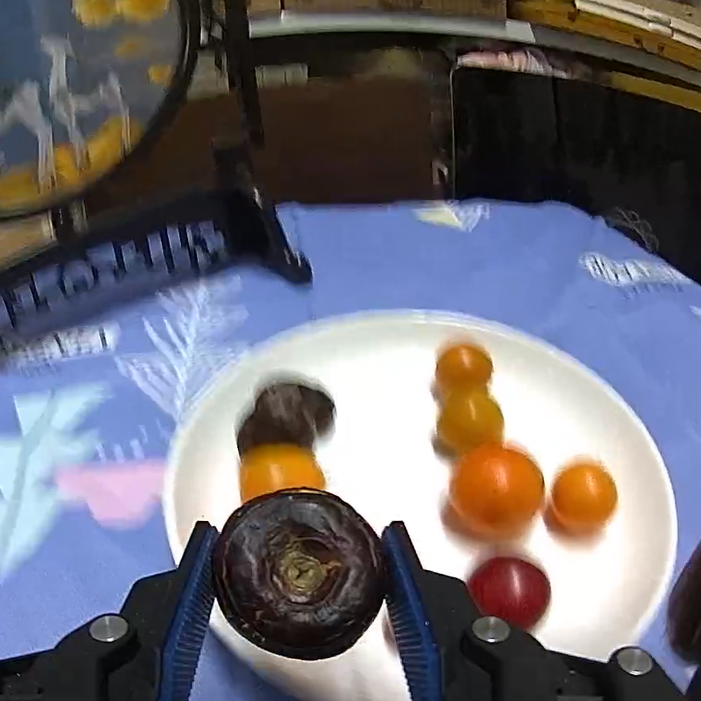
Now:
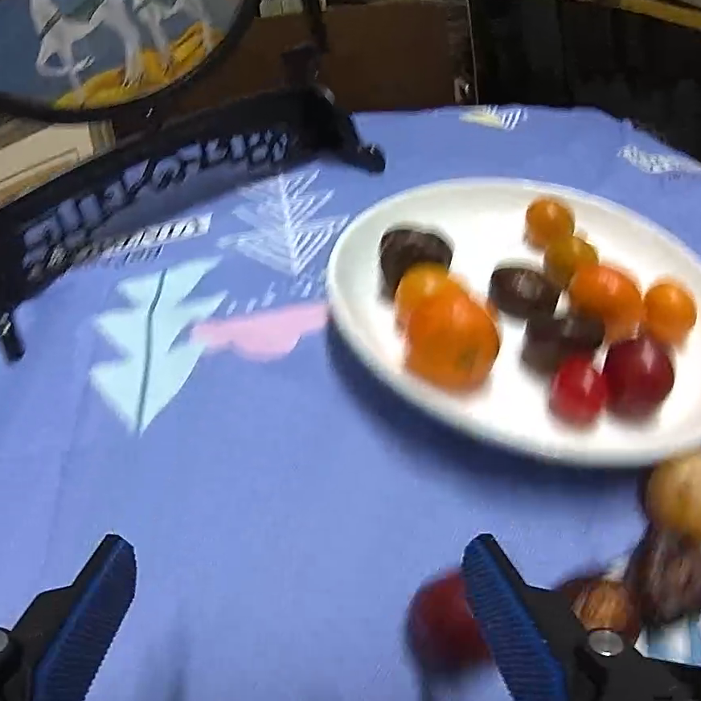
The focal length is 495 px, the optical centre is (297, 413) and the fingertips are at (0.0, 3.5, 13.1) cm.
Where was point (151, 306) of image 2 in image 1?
[30, 436]
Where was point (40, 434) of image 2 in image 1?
out of view
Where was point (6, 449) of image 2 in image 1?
out of view
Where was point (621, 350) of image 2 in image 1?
[487, 572]
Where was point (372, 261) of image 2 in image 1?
[232, 428]
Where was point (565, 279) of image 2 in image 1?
[463, 448]
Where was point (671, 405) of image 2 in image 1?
[558, 619]
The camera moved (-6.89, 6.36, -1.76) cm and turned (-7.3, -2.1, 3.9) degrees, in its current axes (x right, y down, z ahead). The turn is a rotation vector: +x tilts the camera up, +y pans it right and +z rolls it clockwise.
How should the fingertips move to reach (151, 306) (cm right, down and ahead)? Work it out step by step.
Match in image 1: (30, 436)
Lens distortion: too large to triangulate
Depth ≈ 33.6 cm
Right of the camera ≈ -10.4 cm
Down from the camera ≈ -7.6 cm
From the fingertips = (right, down, depth) − fingertips = (-10.4, -7.6, 33.6) − (0.0, 3.5, 13.1) = (-10.4, -11.1, 20.5) cm
Would closing now pinch that exact spot? no
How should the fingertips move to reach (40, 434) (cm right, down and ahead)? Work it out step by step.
Match in image 1: out of view, so can't triangulate
Depth ≈ 27.2 cm
Right of the camera ≈ -15.6 cm
Down from the camera ≈ 1.3 cm
From the fingertips = (right, down, depth) − fingertips = (-15.6, 1.3, 27.2) − (0.0, 3.5, 13.1) = (-15.6, -2.2, 14.1) cm
Would closing now pinch that exact spot? no
